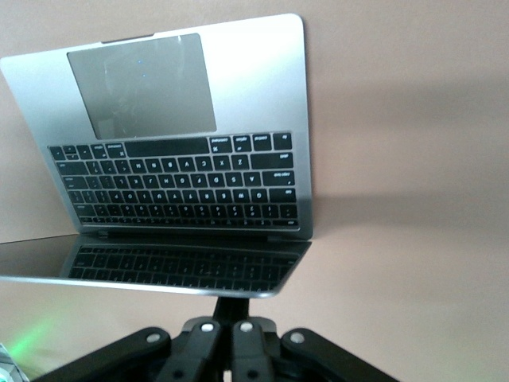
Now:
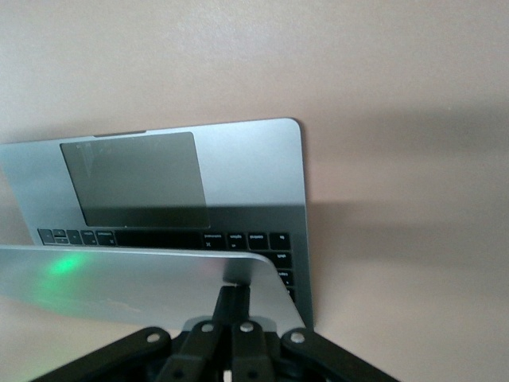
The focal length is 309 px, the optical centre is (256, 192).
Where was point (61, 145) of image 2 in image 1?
[68, 54]
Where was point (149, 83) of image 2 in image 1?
out of view
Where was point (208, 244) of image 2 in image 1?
[215, 149]
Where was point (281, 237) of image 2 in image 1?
[284, 137]
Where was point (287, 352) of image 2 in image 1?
on the gripper
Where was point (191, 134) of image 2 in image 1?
[198, 35]
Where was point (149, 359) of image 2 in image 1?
on the gripper
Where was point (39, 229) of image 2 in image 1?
[49, 147]
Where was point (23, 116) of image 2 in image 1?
[25, 25]
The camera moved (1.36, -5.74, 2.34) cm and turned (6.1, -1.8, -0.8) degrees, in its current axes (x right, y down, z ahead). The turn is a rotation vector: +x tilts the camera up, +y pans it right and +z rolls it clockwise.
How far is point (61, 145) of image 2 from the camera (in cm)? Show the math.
In image 1: (68, 54)
Lens distortion: small
Without the rotation = (68, 54) rotated by (-6.1, 1.8, 0.8) degrees = (90, 91)
Disparity in y = 91 - 145 = -54 px
Pixels from centre = 91 - 192 = -101 px
Depth = (focal length · move down - pixels from centre · move ahead) / disparity = (309 · (-5.74) - (-101) · 2.34) / (-54) = (-1773.66 - (-236.34)) / (-54) = -1537.32 / (-54) = 28.5 cm
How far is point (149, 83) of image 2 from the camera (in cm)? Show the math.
In image 1: out of view, so can't triangulate
Estimated depth ≈ 24.7 cm
